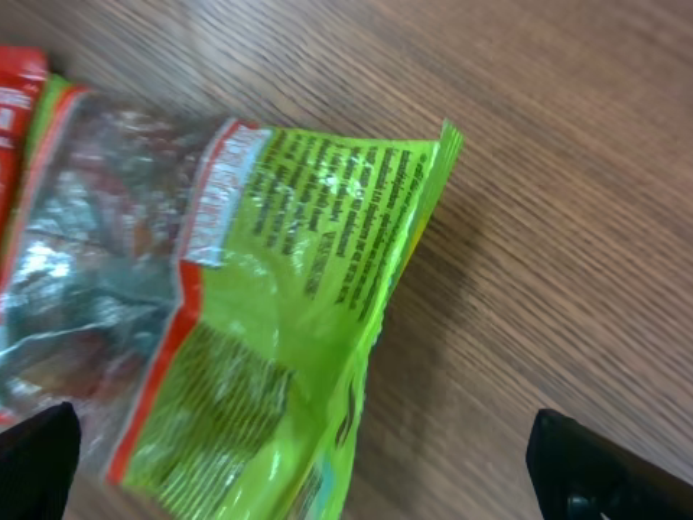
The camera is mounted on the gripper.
In the approach direction, what's the distance between the fingertips and the snack bag at (277, 275)? A rough figure will do.
Answer: 4 centimeters
